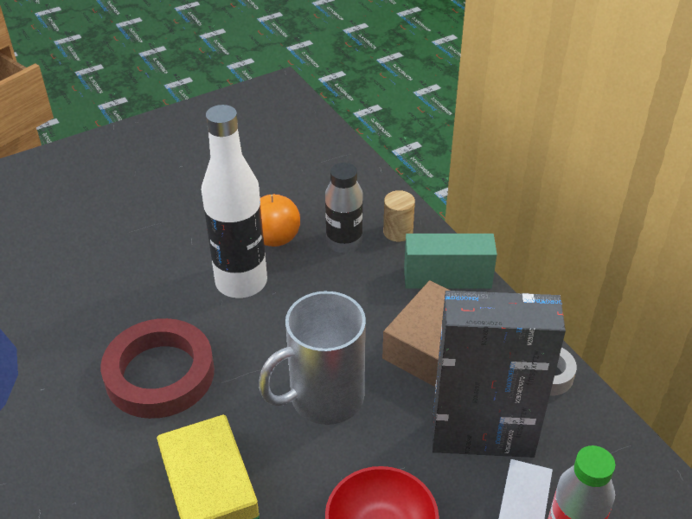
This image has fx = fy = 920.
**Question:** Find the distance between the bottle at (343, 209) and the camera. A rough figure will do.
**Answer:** 41 inches

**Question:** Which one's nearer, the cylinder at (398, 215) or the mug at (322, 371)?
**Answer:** The mug

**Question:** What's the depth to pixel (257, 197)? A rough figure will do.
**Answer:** 38 inches

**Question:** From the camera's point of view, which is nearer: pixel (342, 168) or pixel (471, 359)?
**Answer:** Pixel (471, 359)

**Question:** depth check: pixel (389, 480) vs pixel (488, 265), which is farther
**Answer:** Pixel (488, 265)

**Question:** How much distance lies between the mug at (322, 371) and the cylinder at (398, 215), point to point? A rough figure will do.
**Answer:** 11 inches

